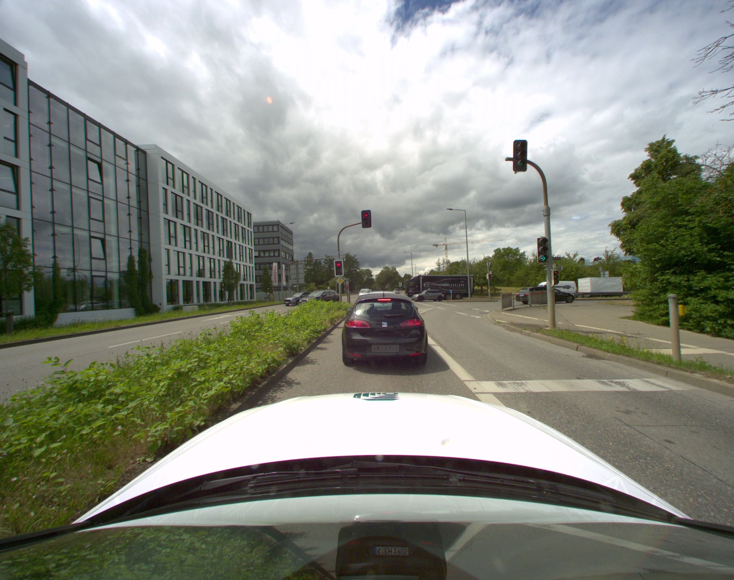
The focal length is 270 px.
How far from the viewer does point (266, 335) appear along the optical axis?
7045 mm

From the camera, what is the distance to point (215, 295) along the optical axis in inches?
1637

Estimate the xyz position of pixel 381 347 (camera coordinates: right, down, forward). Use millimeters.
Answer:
(183, 1108, 5270)

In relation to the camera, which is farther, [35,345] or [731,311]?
[35,345]

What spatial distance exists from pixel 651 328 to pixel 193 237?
4406 cm

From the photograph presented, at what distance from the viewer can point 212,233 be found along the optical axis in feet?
136

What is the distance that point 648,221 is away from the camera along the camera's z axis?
33.9 ft

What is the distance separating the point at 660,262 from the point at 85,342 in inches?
815

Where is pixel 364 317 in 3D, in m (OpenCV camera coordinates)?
(-0.14, 0.56, 5.30)

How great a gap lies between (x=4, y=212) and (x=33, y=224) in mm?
1500

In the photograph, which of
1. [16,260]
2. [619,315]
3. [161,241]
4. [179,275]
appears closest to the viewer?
[619,315]

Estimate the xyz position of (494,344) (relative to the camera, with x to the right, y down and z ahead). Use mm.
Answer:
(3305, 1496, 7412)

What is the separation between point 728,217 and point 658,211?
8.43 ft

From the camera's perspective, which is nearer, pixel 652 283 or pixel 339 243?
pixel 652 283

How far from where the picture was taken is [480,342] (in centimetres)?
780

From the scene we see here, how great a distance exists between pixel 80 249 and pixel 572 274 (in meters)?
59.7

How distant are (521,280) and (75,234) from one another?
197ft

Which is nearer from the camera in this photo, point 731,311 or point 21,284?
point 731,311

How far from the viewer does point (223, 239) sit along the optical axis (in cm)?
4457

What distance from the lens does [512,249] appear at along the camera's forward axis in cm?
6333

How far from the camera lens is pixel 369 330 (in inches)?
204

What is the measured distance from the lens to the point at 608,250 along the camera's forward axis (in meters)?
48.8

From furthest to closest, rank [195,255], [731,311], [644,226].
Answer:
1. [195,255]
2. [644,226]
3. [731,311]
